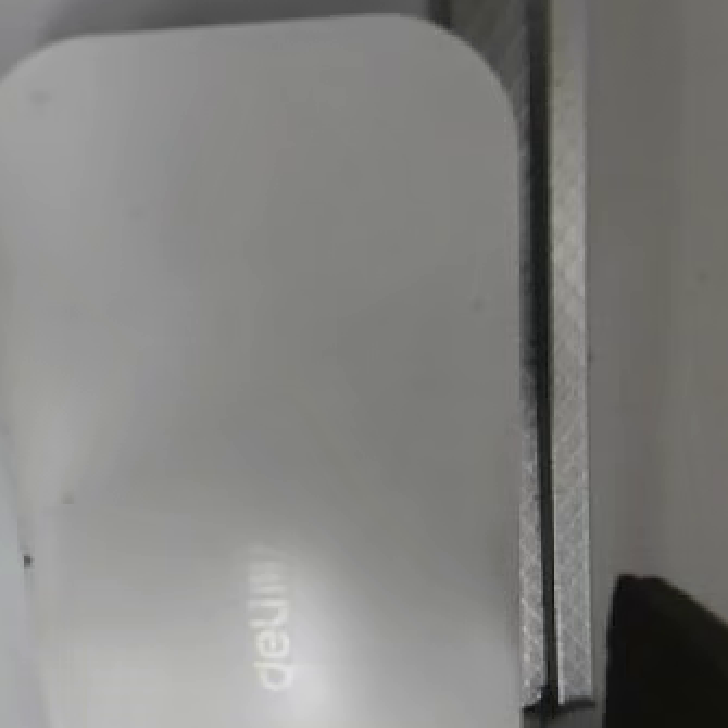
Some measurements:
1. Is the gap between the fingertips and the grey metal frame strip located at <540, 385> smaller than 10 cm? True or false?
true
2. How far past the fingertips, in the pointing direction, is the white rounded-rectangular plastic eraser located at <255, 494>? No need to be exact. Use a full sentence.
Along the gripper's pointing direction, the white rounded-rectangular plastic eraser located at <255, 494> lies ahead of the fingertips by 2 cm.
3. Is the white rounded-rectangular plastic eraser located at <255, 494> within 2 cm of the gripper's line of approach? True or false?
true
